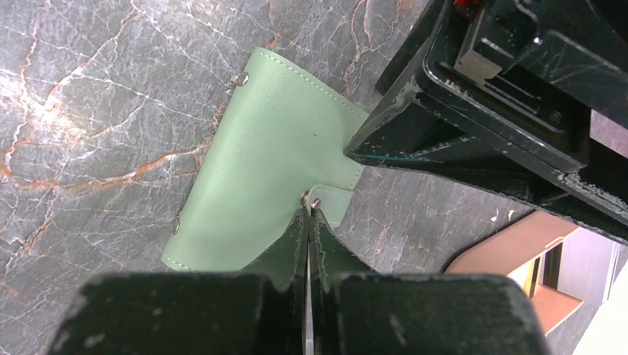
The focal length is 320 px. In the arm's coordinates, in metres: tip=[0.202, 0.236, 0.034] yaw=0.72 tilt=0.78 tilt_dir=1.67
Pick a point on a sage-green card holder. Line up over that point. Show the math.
Sage-green card holder: pixel (291, 122)
Spot straight below the gripper: (291, 202)
Offset right in the image: about 0.001 m
Offset up in the image: about 0.040 m
Image right, in the arm's axes = (cos(yaw), sin(yaw)) = (cos(0.72), sin(0.72)) = (0.752, 0.659)
Image up, in the arm's axes = (-sin(yaw), cos(yaw)) = (-0.659, 0.752)
Move = offset right * image right + offset up * image up = 0.001 * (0.752, 0.659) + 0.040 * (-0.659, 0.752) = (-0.026, 0.031) m
Target = tip + move = (0.202, 0.236) + (-0.026, 0.031) = (0.176, 0.267) m
Length of the move = sqrt((-0.026)^2 + 0.031^2) = 0.040 m
Lined up already (within 0.02 m)? 0.040 >= 0.02, so no
